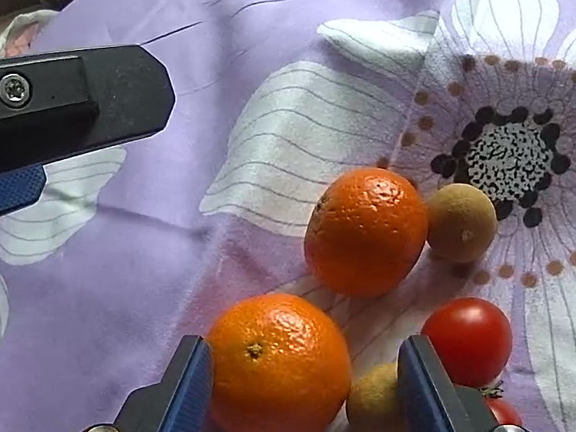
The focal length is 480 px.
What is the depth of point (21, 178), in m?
0.123
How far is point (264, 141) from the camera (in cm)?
18.0
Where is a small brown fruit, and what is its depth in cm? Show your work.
Location: (461, 210)
Endpoints: (461, 183), (463, 262)
Apparent span = sqrt((463 - 461)**2 + (262 - 183)**2) = 79 px
True span ~ 2.6 cm
Distance from the camera = focal length * true span / apparent span = 480 * 2.6 / 79 = 15.8 cm
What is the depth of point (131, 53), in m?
0.083
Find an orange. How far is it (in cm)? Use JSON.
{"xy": [281, 377], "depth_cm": 11.8}
